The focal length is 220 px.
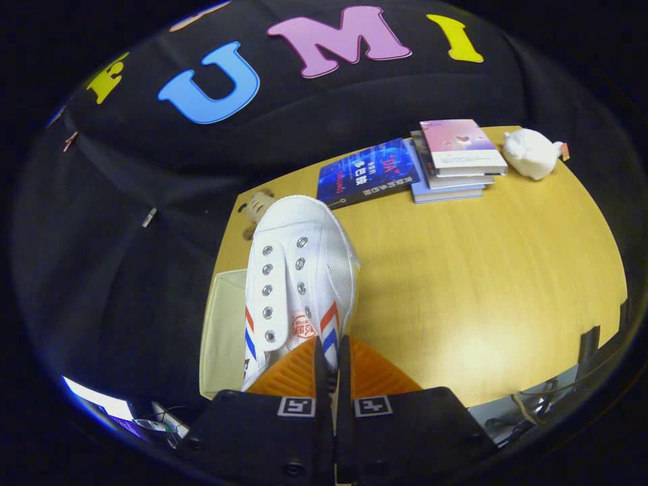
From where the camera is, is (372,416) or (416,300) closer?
(372,416)

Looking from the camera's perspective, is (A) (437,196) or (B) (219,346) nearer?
(B) (219,346)

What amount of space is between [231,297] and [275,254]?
28.9 cm

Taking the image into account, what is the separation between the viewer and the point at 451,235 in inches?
15.64

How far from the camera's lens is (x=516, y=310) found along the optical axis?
250mm

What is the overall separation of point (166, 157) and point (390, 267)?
3.224 ft

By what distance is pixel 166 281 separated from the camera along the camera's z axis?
31.36 inches

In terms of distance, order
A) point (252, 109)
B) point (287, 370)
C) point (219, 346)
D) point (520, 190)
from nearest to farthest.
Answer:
point (287, 370), point (219, 346), point (520, 190), point (252, 109)

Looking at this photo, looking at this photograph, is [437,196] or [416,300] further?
[437,196]

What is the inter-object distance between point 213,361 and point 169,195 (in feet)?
3.016

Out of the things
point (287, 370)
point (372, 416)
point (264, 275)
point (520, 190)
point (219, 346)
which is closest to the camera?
point (372, 416)

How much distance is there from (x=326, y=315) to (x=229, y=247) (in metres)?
0.669

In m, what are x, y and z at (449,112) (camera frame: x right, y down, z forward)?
(0.428, -0.538, 0.553)

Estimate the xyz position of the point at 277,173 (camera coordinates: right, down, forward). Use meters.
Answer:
(-0.189, -0.322, 0.847)

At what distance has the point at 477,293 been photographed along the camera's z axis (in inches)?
12.24

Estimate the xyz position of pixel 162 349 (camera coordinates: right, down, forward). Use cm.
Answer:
(-69.9, 50.5, 63.9)

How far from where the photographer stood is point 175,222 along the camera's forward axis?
3.025 ft

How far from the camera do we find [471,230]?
0.380m

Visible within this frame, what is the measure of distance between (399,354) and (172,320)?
0.921 meters

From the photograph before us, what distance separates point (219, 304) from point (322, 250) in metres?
0.304

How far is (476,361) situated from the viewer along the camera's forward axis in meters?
0.242

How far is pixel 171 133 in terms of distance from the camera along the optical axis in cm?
60.5

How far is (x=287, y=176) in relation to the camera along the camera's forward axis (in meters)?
0.798
